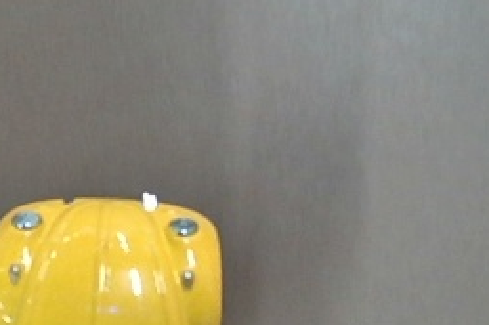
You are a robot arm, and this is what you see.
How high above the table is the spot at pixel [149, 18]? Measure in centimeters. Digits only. 0.0
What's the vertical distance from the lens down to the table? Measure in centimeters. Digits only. 15.4
